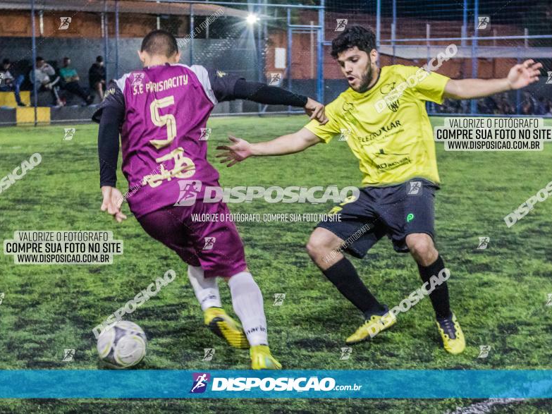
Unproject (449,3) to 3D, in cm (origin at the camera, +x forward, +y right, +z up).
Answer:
(1683, 340, 399)

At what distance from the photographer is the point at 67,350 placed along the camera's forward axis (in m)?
4.45

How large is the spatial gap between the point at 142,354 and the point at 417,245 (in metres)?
1.48

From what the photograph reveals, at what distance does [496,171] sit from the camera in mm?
10347

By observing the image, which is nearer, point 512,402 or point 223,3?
point 512,402

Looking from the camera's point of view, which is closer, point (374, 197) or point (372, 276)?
point (374, 197)

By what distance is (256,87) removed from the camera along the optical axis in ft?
13.8

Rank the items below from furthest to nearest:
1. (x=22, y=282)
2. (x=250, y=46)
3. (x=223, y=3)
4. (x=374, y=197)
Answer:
(x=250, y=46)
(x=223, y=3)
(x=22, y=282)
(x=374, y=197)

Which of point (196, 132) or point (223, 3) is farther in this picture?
point (223, 3)

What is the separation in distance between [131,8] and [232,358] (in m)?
13.7

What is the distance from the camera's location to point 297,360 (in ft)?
14.2

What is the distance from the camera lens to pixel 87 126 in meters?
14.2

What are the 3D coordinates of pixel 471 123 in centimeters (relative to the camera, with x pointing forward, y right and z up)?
(634, 144, 62)

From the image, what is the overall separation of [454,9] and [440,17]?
1535 mm

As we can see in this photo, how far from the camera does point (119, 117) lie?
13.6 ft

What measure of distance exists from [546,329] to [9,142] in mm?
9286

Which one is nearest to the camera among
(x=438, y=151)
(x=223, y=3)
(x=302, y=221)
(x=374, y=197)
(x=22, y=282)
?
(x=374, y=197)

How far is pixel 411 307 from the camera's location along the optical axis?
5.13 meters

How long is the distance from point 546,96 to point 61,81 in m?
9.20

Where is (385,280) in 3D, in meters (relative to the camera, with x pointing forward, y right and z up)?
(5.83, 0.74, -0.50)

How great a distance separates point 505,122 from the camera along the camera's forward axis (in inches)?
224

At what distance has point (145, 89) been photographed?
4.15 meters

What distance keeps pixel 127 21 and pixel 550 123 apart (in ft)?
28.2
